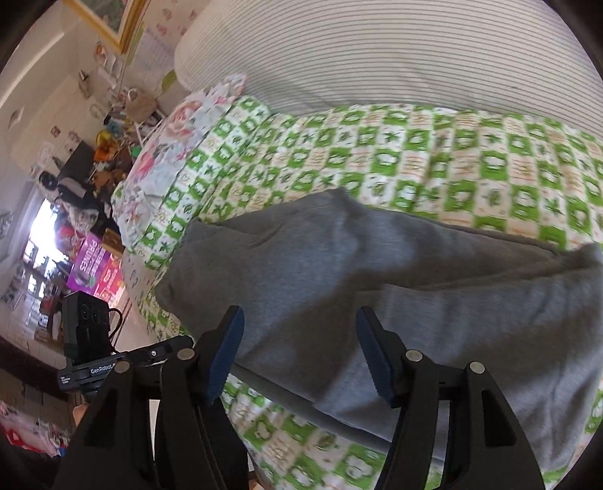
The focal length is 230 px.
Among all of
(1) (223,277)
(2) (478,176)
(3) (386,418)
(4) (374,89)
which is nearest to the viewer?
(3) (386,418)

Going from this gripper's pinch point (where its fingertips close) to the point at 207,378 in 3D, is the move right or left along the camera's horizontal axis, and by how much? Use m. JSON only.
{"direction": "left", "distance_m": 0.032}

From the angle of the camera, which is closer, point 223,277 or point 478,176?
point 478,176

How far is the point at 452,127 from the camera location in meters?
0.242

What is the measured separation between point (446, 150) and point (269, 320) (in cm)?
30.1

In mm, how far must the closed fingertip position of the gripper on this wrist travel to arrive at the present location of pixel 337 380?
75

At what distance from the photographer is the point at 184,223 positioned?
1.480ft

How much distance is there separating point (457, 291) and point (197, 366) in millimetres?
172

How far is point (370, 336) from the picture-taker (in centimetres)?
9.0

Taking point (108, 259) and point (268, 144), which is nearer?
point (268, 144)

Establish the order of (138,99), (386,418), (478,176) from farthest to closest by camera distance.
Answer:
(138,99) > (478,176) > (386,418)

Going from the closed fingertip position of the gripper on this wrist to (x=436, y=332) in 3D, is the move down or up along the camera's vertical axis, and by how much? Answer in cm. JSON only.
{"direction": "down", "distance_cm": 2.4}

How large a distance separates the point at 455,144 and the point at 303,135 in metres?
0.266

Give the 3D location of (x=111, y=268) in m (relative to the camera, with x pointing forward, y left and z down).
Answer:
(1.573, 1.679, 0.173)

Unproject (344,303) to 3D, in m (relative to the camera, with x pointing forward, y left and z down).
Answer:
(0.208, -0.042, 0.051)

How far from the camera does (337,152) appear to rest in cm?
33.7

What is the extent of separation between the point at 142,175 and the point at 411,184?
47.8 cm

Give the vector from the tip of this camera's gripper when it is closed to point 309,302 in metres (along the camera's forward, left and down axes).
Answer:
(0.094, -0.009, 0.016)

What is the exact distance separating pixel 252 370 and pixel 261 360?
2.0 cm

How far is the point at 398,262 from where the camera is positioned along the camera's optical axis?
0.197m

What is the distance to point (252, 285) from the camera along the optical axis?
0.823 ft

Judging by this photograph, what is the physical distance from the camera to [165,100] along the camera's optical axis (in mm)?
1100

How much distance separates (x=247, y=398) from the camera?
23.4 centimetres

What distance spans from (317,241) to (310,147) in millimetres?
216

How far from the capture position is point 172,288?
336mm

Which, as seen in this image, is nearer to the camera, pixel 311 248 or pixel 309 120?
pixel 311 248

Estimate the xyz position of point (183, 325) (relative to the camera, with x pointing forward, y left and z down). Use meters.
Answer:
(0.288, 0.164, 0.109)
